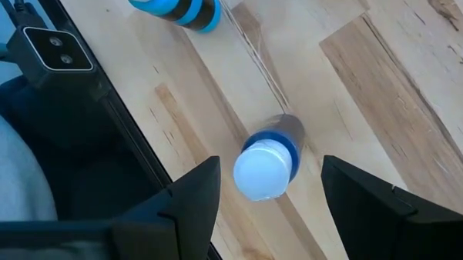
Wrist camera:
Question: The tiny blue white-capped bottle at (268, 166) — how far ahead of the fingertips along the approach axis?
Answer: 0.2 in.

